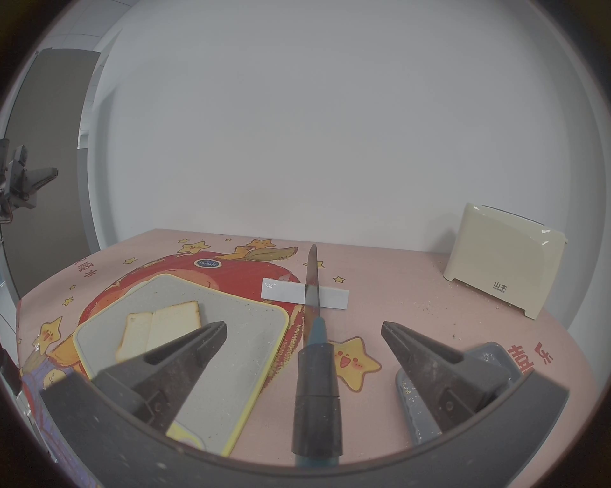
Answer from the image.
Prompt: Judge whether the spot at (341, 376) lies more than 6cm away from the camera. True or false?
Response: true

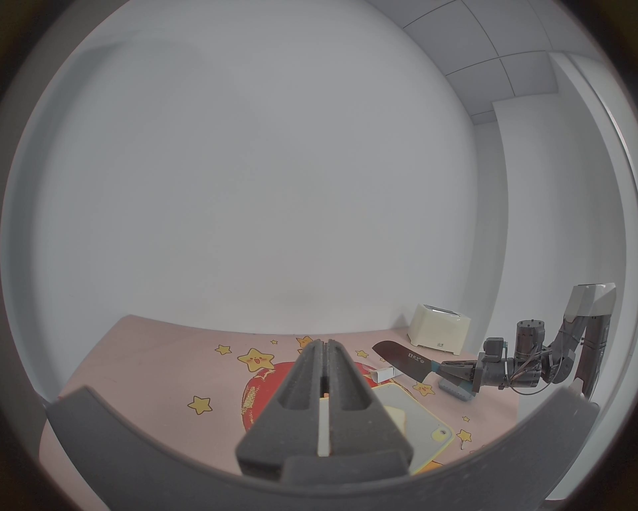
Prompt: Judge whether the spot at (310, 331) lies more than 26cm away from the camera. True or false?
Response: true

